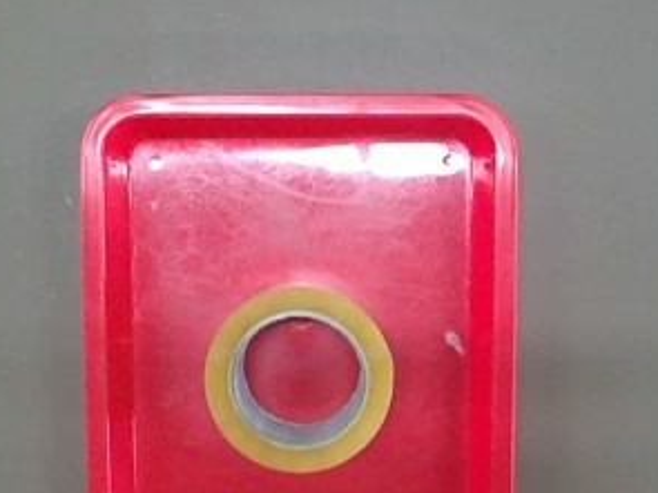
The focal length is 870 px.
**Please state where the tape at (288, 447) is relative to the camera as three numbers (x, y, z) in centimeters, using axes x forward, y left, z up.**
51.3, 2.8, -9.7

